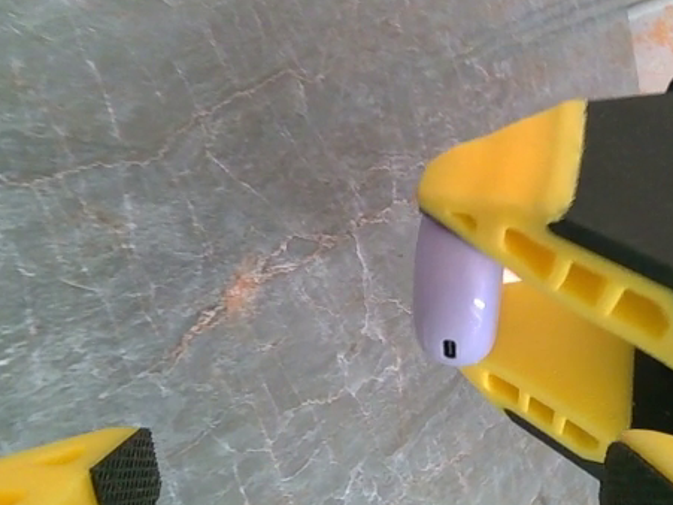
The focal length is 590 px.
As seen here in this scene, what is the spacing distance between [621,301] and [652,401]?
0.146 ft

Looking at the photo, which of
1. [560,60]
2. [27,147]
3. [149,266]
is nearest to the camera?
[27,147]

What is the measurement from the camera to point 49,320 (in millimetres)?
148

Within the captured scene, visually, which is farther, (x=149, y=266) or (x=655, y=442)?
(x=149, y=266)

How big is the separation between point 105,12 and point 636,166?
0.481 feet

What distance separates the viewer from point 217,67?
196 millimetres

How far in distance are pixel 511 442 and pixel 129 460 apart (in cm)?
26.1

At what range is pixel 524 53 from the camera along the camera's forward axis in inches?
15.34

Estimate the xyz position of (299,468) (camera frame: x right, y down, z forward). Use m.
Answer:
(-0.012, 0.073, 0.201)

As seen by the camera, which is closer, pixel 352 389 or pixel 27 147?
pixel 27 147

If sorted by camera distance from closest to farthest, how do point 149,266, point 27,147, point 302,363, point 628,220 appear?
1. point 628,220
2. point 27,147
3. point 149,266
4. point 302,363

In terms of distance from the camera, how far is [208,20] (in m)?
0.20

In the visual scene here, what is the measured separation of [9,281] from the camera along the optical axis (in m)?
0.14

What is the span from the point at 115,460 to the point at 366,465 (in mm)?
155

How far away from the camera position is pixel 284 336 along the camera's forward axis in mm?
203

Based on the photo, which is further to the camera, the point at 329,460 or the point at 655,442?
the point at 329,460

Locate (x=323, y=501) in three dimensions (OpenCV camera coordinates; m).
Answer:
(-0.004, 0.086, 0.206)

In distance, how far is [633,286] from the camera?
10.3 cm

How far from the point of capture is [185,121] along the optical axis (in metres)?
0.18

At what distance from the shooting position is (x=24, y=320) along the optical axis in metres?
0.14

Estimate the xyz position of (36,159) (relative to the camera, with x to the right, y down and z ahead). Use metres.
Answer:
(-0.075, -0.023, 0.150)

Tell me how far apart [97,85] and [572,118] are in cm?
12.5

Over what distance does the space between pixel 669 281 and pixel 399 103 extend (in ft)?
0.63
